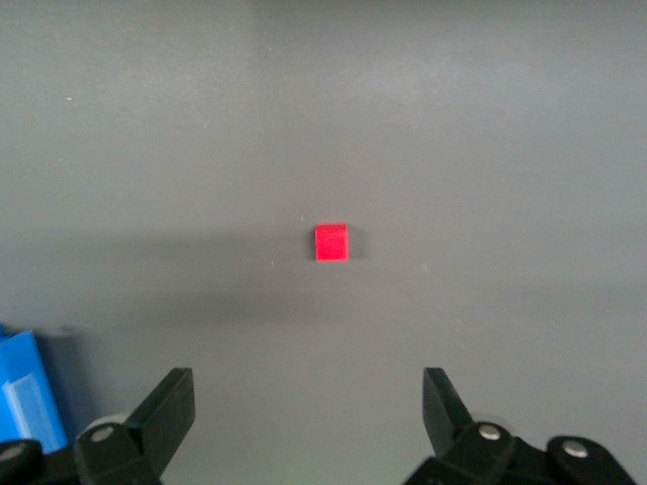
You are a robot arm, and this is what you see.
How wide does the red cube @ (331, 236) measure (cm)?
3.8
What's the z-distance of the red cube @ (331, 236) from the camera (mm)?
459
